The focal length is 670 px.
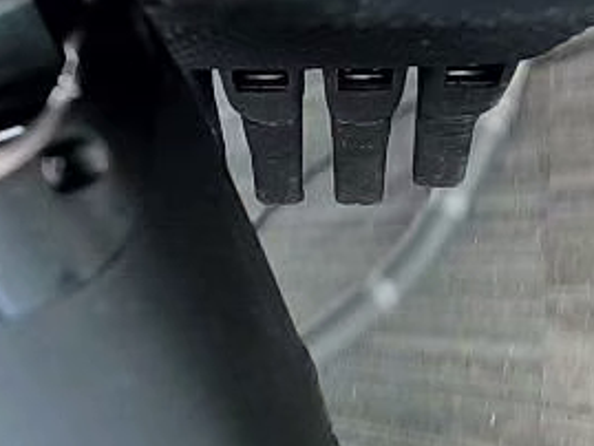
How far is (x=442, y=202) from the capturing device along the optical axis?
0.658 metres

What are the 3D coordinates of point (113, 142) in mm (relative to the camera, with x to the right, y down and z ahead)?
(-13, -6, 49)

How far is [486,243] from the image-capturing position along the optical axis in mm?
685

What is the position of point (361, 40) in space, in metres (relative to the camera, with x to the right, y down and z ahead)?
(0.009, -0.025, 0.092)

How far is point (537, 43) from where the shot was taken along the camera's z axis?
9.3cm

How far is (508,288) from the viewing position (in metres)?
0.665

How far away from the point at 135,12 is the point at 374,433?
29.16 inches

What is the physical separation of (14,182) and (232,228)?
21 mm

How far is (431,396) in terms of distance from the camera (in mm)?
704

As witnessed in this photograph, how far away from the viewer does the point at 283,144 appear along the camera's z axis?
0.145 m

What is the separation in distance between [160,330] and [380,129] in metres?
0.102

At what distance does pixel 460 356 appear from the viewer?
68.9 centimetres

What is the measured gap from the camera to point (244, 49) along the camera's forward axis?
9.0 centimetres

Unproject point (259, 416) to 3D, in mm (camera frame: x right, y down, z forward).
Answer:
(-3, 18, 60)

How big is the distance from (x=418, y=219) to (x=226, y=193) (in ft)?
2.036

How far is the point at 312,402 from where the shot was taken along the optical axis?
0.229 feet

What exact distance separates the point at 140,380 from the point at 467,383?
675 millimetres

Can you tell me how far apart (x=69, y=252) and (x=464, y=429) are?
0.691 meters
